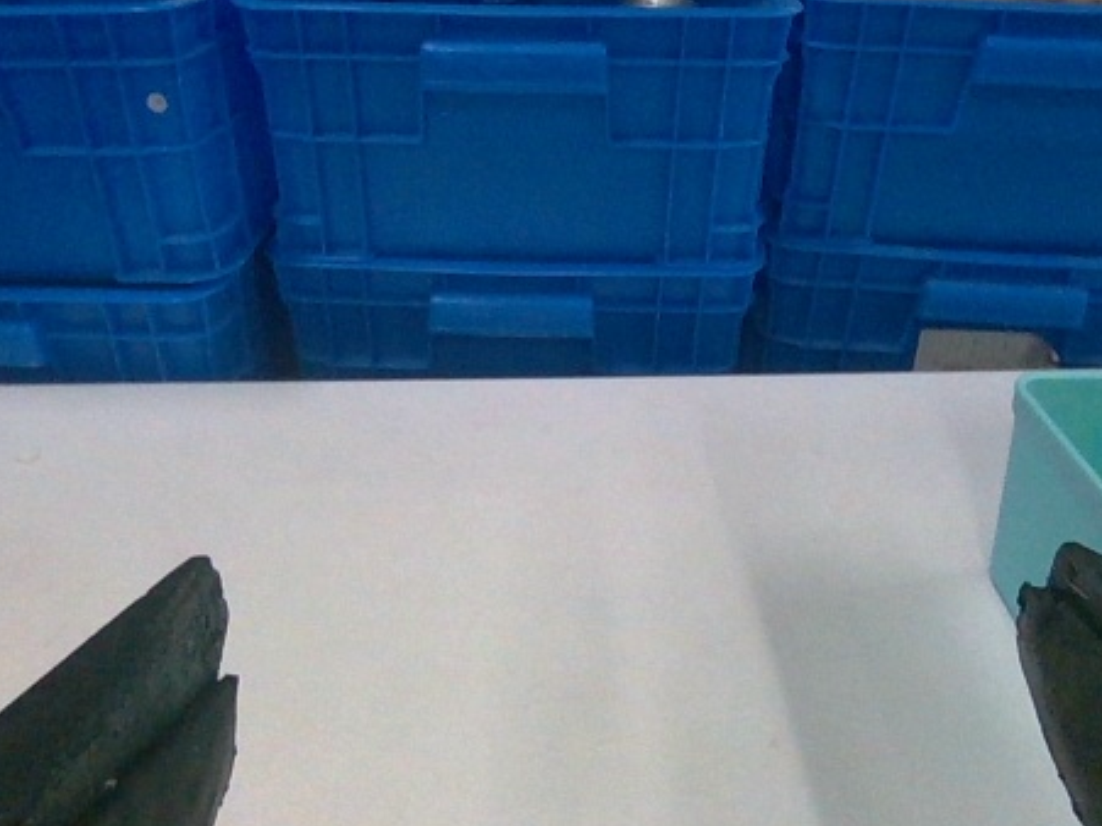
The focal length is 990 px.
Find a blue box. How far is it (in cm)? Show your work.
Position in the image: (572, 125)
Edges: (265, 84), (773, 84)
Apparent size = 773 - 265 = 508 px
Physical size ≈ 29.0 cm
Depth = focal length · physical size / apparent size = 990 · 29.0 / 508 = 56.5 cm
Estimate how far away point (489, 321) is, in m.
0.620
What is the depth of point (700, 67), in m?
0.553
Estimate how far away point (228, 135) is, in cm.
57.0
